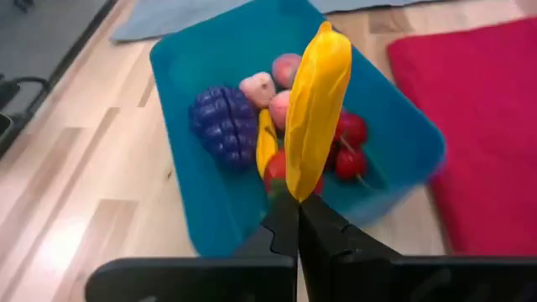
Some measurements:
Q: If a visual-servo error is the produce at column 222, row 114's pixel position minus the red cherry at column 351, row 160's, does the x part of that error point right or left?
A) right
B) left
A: B) left
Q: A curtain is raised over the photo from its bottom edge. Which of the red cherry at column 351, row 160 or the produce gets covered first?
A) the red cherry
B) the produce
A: A) the red cherry
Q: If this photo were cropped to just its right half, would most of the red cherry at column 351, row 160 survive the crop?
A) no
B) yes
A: B) yes
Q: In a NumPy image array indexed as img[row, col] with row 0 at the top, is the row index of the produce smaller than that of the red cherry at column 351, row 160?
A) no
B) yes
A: B) yes
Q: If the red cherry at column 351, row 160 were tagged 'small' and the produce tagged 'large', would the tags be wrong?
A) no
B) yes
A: A) no
